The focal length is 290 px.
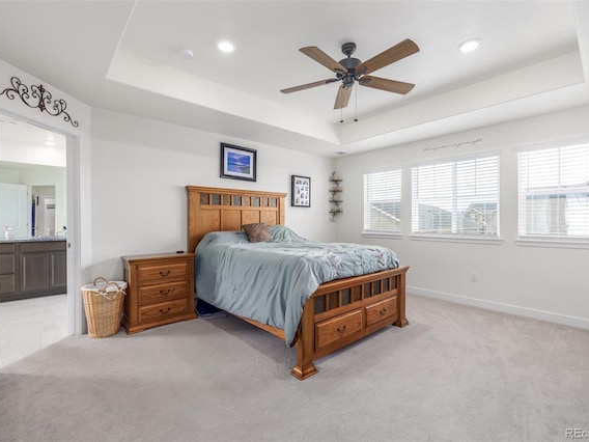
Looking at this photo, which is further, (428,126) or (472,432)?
(428,126)

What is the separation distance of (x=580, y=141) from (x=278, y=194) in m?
3.95

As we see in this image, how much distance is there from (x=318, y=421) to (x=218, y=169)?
351 cm

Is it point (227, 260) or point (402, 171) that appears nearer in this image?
point (227, 260)

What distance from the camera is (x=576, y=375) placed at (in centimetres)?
223

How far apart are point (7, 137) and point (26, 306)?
296 centimetres

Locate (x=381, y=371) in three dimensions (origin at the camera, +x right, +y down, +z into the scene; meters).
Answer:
(0.70, 1.21, 2.33)

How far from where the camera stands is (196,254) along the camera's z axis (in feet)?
12.4

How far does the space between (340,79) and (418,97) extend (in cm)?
169

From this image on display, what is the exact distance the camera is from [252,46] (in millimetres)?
2693

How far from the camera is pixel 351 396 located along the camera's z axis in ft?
6.59

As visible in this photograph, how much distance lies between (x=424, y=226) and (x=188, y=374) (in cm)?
395

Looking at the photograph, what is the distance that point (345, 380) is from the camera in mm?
2215

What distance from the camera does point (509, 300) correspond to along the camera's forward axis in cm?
376

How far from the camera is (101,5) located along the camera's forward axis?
1.78 meters

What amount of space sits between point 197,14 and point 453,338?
12.2 ft

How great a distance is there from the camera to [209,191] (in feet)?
13.7

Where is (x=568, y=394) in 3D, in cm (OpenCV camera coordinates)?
(191, 120, 199)

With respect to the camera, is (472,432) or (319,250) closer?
(472,432)

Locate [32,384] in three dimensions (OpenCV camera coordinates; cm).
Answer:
(-191, 120, 219)

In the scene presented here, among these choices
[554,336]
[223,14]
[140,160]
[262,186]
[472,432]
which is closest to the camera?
[472,432]

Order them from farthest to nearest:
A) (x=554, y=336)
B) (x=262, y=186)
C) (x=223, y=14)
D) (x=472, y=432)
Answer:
(x=262, y=186) → (x=554, y=336) → (x=223, y=14) → (x=472, y=432)

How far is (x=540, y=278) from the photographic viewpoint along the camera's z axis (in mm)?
3522
